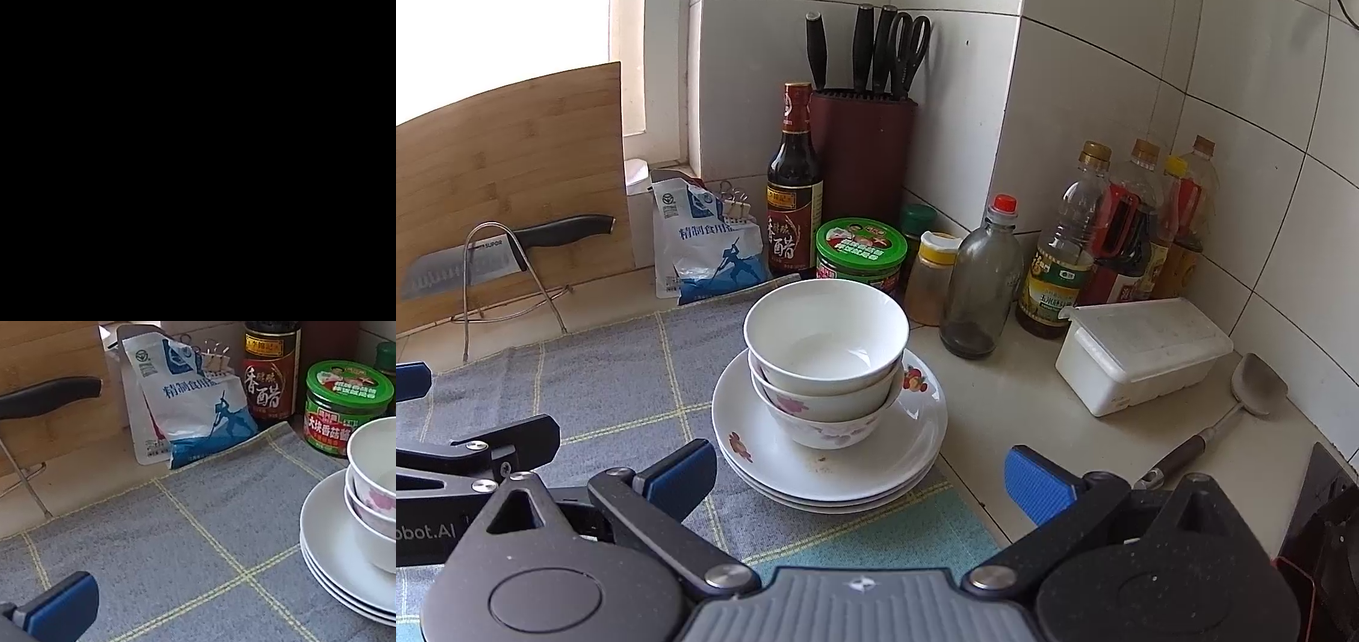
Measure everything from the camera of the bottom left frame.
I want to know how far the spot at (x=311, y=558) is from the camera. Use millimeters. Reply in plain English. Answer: From the viewpoint of this photo, the spot at (x=311, y=558) is 333 mm away.
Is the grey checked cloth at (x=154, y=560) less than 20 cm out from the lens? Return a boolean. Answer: False
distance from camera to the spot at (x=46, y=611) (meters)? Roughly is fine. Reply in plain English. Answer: In camera coordinates, the spot at (x=46, y=611) has a depth of 0.11 m.
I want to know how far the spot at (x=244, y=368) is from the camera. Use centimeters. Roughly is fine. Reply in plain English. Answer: The spot at (x=244, y=368) lies at roughly 53 cm from the camera.
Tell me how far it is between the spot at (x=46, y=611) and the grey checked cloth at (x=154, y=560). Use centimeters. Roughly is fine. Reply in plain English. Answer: Straight-line distance, the spot at (x=46, y=611) to the grey checked cloth at (x=154, y=560): 28 cm.
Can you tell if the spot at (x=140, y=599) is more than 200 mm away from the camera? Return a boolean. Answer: True
